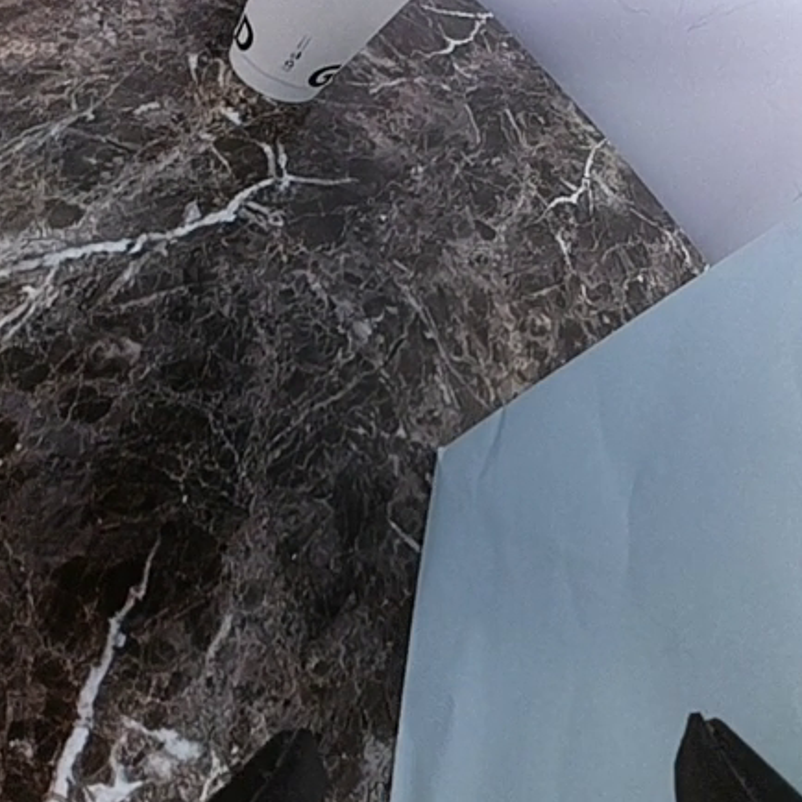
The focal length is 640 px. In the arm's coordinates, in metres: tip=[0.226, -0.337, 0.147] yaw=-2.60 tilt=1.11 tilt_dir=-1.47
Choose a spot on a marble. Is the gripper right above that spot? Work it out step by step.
Marble: pixel (213, 311)
Going straight down, the gripper lands at: (238, 745)
Offset right in the image ≈ -0.038 m
Offset up in the image ≈ 0.162 m
Image right, in the arm's axes = (cos(yaw), sin(yaw)) = (cos(-2.60), sin(-2.60)) = (-0.857, -0.516)
Image up, in the arm's axes = (-sin(yaw), cos(yaw)) = (0.516, -0.857)
Move = offset right · image right + offset up · image up = -0.038 · (-0.857, -0.516) + 0.162 · (0.516, -0.857) = (0.116, -0.119) m
New position = tip + move = (0.226, -0.337) + (0.116, -0.119) = (0.342, -0.456) m
Length of the move = √(0.116² + (-0.119)²) = 0.166 m
Lined up (within 0.02 m)? 0.166 ≥ 0.02, so no
